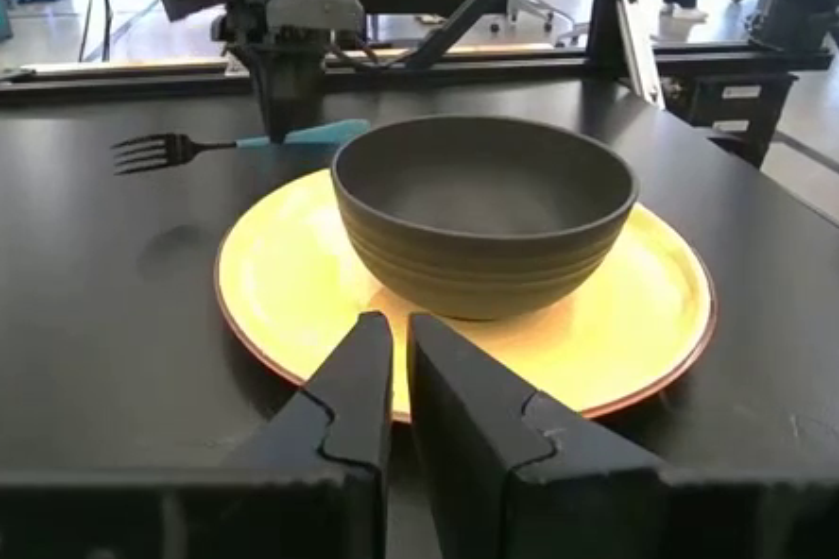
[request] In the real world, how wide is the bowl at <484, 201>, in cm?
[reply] Best guess: 13.2 cm.
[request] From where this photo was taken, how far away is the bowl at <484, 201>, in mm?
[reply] 382 mm.
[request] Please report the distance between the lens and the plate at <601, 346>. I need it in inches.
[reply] Close to 11.7 in.
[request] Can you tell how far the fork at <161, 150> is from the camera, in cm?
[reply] Approximately 53.9 cm.
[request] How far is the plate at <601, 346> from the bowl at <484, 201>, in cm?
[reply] My estimate is 12.0 cm.
